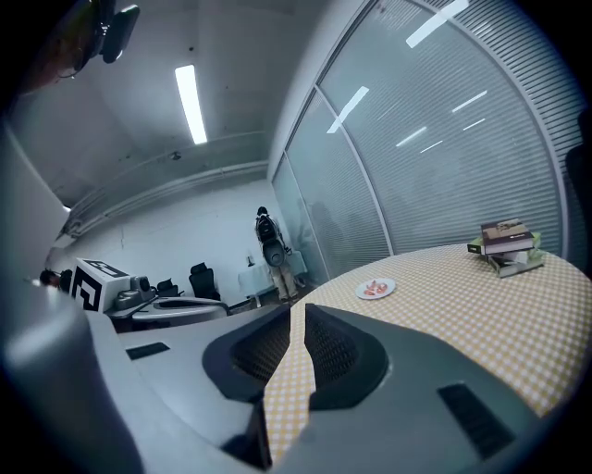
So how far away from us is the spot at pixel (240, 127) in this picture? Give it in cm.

Roughly 219 centimetres.

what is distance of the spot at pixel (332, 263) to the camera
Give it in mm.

Roughly 1748 millimetres.

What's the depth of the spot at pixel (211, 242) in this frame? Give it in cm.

Roughly 260 centimetres.

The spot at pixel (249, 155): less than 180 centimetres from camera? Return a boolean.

False

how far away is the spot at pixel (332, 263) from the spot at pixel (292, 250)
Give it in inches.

Roughly 48 inches.

